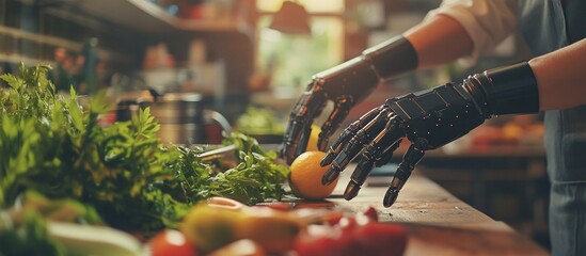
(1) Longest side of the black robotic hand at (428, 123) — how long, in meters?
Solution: 0.30
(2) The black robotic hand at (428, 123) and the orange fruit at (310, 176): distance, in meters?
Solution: 0.20
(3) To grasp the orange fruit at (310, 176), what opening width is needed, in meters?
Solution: 0.07
